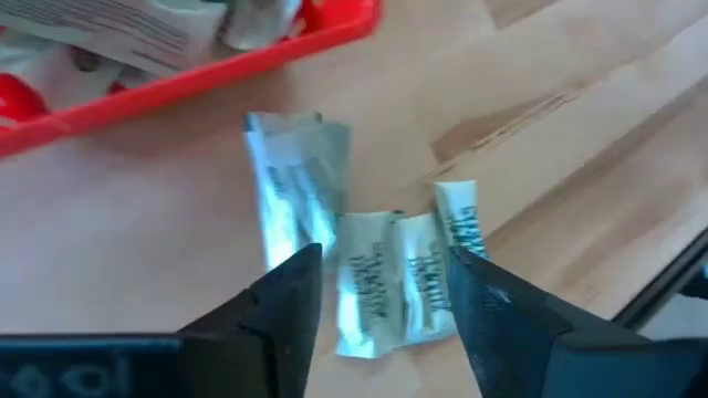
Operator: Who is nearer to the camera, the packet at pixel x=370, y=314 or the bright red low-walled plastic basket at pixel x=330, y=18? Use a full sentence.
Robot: Of the packet at pixel x=370, y=314 and the bright red low-walled plastic basket at pixel x=330, y=18, nearest the camera position is the bright red low-walled plastic basket.
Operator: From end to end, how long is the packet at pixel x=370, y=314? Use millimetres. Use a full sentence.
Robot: At full length, the packet at pixel x=370, y=314 measures close to 62 mm.
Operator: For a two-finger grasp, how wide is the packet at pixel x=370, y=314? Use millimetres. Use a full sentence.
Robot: Width-wise, the packet at pixel x=370, y=314 comes in at 27 mm.
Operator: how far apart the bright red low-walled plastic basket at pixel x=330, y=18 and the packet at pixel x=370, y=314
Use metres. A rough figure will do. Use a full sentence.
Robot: The vector from the bright red low-walled plastic basket at pixel x=330, y=18 to the packet at pixel x=370, y=314 has a length of 0.11 m.
